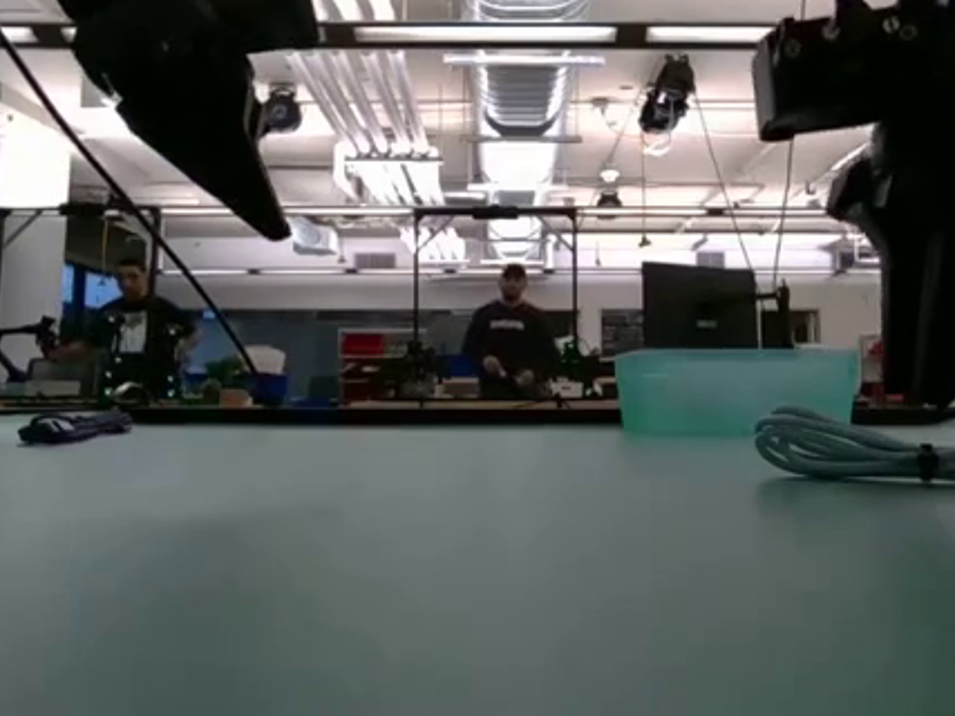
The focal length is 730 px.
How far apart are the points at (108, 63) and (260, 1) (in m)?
0.103
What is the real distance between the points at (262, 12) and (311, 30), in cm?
4.7
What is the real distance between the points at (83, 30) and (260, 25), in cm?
10.7
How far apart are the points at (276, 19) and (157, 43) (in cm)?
9.5
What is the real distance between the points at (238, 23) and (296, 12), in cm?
3.0
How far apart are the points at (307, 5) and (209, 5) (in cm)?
8.6
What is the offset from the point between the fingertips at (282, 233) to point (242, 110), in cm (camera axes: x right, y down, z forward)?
-1.0, -5.7, -3.1
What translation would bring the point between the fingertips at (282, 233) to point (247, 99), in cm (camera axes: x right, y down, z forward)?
-0.8, -6.2, -3.2
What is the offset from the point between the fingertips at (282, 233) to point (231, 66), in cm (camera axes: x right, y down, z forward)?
-3.2, -9.3, 1.2
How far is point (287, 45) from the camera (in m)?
0.411
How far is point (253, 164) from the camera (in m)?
0.369
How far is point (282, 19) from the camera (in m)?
0.374
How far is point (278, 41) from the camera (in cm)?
40.2
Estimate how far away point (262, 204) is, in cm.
37.5
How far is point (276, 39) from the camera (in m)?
0.398
